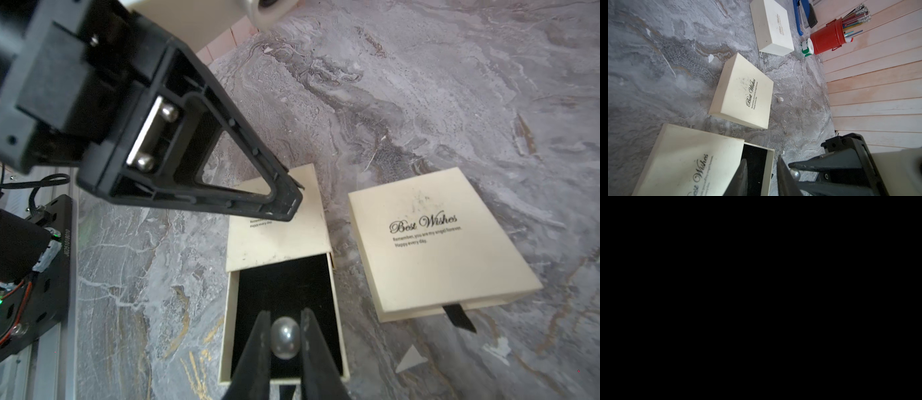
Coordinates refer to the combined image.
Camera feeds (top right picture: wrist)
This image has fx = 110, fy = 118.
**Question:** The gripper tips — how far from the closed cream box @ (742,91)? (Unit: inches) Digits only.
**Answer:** 3.2

